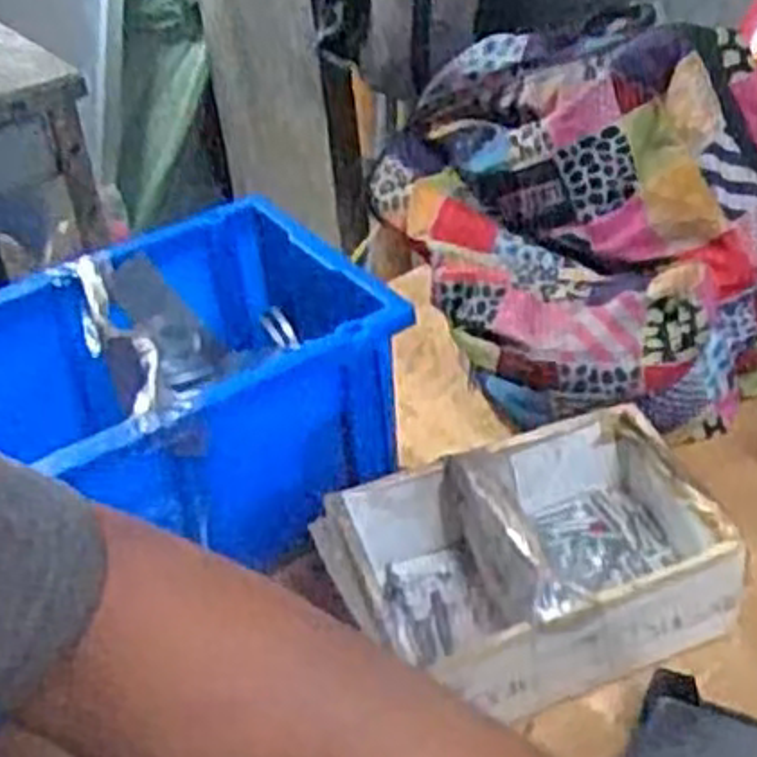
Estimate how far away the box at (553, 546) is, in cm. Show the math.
Edges: (367, 635), (701, 486)
Real size ≈ 22.8 cm
Size in the image = √((701 − 367)² + (635 − 486)²) = 366 px
Focal length ≈ 1150 px
Depth = focal length × real size / size in the image = 1150 × 22.8 / 366 = 71.6 cm
